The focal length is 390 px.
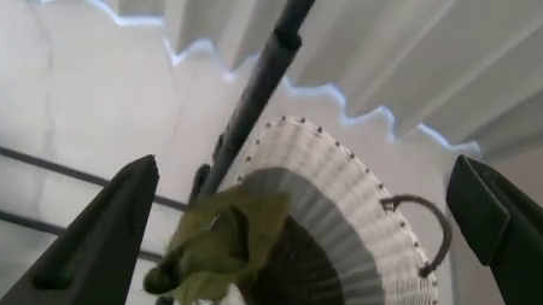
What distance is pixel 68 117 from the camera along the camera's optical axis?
1014 mm

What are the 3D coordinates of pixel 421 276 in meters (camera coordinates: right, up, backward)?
(0.256, -0.212, -0.651)

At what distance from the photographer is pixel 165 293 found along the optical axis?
540 mm

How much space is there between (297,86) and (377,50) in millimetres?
284

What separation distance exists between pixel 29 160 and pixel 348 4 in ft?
2.852

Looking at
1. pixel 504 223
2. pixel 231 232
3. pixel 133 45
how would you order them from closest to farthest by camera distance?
1. pixel 504 223
2. pixel 231 232
3. pixel 133 45

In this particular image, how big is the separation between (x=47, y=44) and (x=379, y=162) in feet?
3.431

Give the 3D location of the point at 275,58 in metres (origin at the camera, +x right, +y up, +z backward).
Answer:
(0.003, 0.083, -0.352)

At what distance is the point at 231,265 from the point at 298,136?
310 millimetres

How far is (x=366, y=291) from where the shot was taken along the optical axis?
0.794 metres

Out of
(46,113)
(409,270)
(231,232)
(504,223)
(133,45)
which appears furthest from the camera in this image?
(133,45)

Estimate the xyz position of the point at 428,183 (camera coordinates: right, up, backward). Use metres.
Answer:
(0.544, -0.108, -1.341)

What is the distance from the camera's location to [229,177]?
636mm

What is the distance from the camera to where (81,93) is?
1.052m

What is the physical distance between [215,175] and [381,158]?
2.783 ft

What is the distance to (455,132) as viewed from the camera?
4.490 feet

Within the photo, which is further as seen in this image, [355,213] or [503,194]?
[355,213]

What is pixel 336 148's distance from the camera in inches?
27.73

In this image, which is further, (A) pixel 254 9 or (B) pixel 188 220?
(A) pixel 254 9

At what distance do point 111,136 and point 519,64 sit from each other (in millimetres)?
1124

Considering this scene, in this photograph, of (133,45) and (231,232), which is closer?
(231,232)

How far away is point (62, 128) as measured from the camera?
99.7 centimetres

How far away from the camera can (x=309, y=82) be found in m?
1.280
